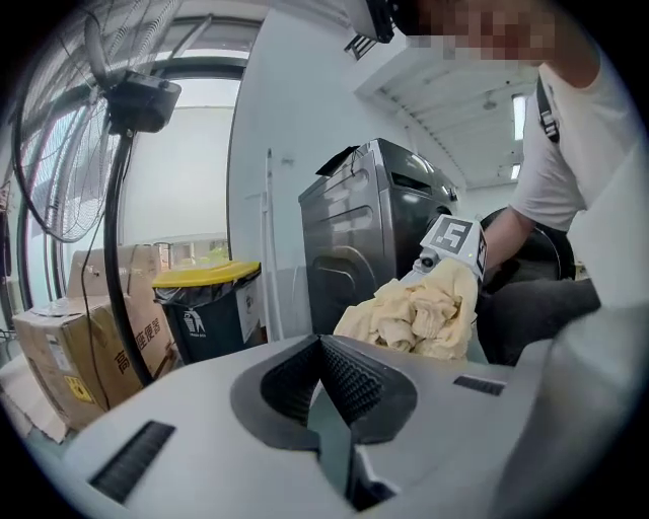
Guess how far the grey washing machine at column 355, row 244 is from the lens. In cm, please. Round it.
Around 41 cm.
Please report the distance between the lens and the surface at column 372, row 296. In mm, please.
I'd estimate 378 mm.
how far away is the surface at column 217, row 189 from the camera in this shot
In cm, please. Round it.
The surface at column 217, row 189 sits about 90 cm away.
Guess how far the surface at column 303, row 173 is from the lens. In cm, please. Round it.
The surface at column 303, row 173 sits about 93 cm away.
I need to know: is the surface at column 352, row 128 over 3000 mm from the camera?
No
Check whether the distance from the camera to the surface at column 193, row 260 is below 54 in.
Yes
